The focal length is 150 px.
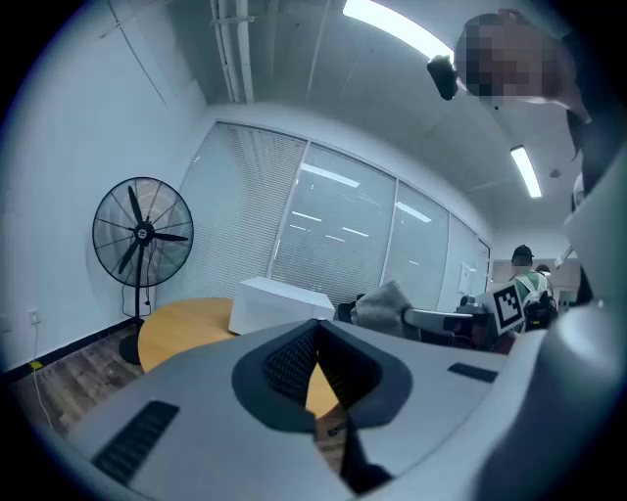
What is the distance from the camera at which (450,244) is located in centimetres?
166.4

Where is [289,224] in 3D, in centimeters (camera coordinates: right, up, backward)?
(-22.4, 22.8, -125.9)

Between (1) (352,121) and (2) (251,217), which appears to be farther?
(1) (352,121)

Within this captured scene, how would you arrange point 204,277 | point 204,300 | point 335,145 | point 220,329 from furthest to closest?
point 335,145, point 204,277, point 204,300, point 220,329

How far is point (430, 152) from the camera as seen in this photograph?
163.4cm

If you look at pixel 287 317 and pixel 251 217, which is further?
pixel 251 217

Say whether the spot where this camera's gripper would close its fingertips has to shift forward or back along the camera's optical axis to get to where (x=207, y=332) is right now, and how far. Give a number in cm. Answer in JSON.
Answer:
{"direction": "forward", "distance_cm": 41.3}

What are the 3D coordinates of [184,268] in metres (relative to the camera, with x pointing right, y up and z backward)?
(-1.163, -0.160, -1.061)

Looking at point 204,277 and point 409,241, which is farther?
point 409,241

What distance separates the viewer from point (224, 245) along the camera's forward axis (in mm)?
1144

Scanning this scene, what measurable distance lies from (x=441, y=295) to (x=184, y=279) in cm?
293.0

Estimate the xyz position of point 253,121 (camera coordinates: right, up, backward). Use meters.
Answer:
(-0.649, 1.356, -1.188)

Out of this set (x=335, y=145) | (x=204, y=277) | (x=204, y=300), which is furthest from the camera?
(x=335, y=145)

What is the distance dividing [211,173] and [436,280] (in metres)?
2.804

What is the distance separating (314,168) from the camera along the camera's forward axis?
132.2 centimetres

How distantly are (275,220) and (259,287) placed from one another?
751 millimetres

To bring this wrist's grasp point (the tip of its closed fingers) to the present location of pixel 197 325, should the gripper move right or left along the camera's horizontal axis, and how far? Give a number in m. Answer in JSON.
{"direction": "left", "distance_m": 0.555}

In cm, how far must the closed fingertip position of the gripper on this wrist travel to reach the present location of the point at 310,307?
53.3

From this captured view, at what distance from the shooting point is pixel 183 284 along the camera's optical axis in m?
1.052

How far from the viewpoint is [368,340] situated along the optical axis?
0.078 m

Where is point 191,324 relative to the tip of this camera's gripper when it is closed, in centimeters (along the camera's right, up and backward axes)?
(-57.8, -28.7, -41.1)

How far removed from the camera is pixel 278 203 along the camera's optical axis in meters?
1.248

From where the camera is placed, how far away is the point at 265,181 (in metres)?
1.230

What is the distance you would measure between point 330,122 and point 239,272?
1849mm

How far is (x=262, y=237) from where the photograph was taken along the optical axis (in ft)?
3.972

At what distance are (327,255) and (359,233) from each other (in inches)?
15.01

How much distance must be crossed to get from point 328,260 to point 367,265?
1.314ft
